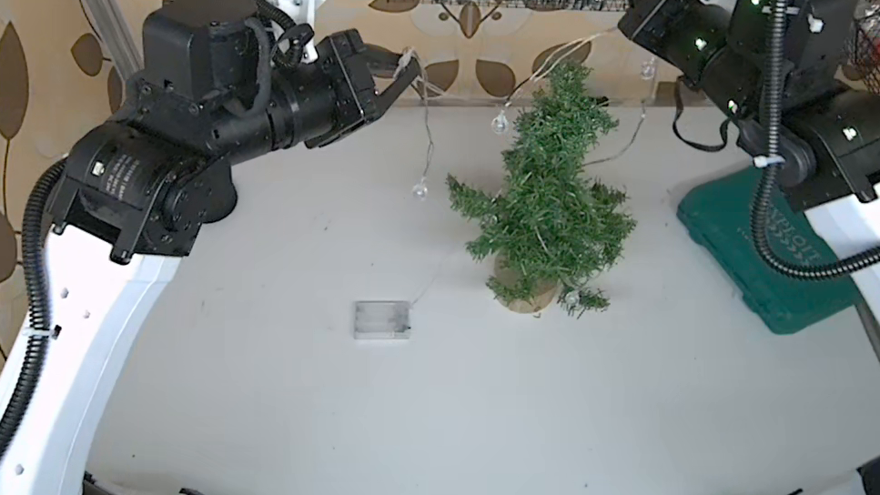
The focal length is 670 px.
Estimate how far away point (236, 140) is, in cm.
45.0
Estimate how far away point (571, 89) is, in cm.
70.7
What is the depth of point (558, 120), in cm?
68.9
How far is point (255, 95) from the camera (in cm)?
43.2
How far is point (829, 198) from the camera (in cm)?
44.5
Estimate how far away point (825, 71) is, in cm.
46.5
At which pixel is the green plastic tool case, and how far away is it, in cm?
(713, 227), 101.4 cm
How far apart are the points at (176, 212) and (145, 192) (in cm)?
2.1
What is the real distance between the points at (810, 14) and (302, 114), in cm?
34.1
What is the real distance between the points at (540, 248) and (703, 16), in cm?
33.9
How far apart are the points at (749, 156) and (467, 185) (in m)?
0.48
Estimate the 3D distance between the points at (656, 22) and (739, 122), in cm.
10.9
